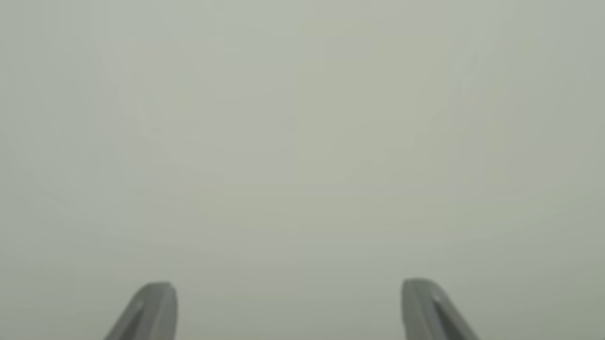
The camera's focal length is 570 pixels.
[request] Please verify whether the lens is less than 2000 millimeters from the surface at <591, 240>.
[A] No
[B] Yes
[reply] B
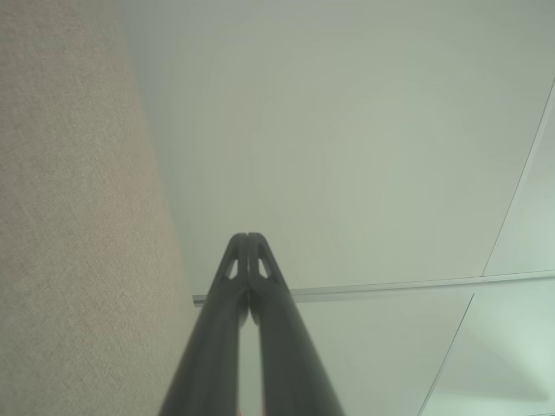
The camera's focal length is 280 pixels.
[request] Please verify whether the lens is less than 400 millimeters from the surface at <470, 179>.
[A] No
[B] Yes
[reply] A
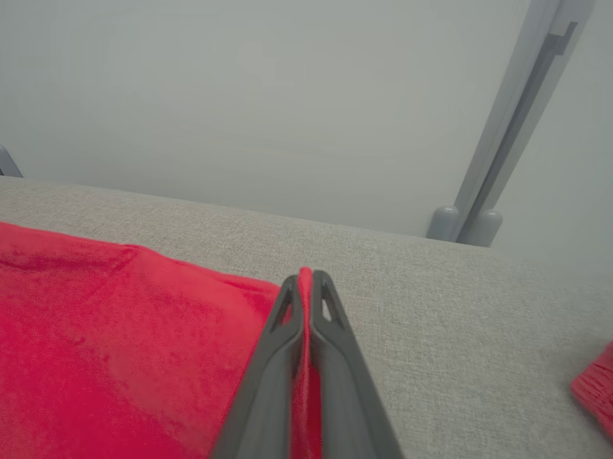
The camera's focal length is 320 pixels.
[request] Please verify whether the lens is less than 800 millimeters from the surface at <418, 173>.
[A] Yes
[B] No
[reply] A
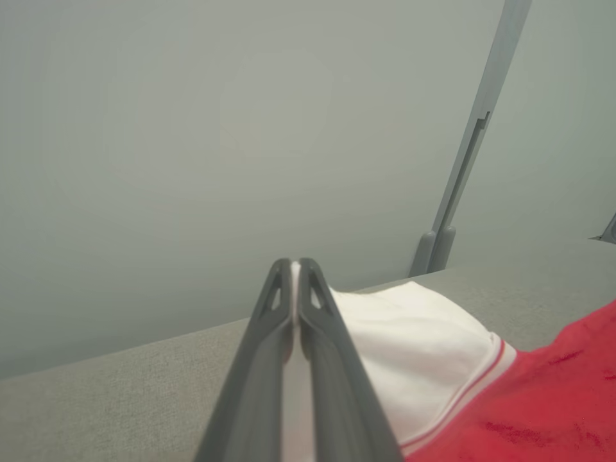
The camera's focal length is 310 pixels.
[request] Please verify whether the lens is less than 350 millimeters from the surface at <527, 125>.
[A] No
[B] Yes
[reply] A
